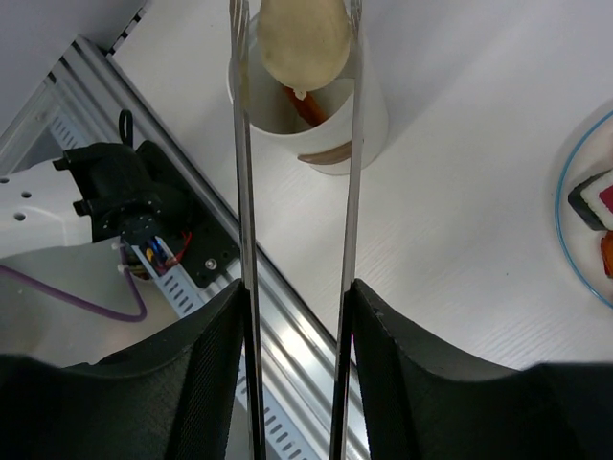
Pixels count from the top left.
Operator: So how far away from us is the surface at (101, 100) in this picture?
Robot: 0.513 metres.
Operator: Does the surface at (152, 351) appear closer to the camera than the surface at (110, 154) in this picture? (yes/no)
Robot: Yes
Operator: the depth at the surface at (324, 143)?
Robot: The depth is 0.287 metres.
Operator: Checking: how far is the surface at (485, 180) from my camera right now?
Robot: Roughly 0.358 metres from the viewpoint.
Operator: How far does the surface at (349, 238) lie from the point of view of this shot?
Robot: Approximately 0.394 metres.
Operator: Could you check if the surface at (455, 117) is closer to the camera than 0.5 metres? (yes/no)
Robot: Yes
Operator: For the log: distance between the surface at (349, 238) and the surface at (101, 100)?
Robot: 0.397 metres or so.
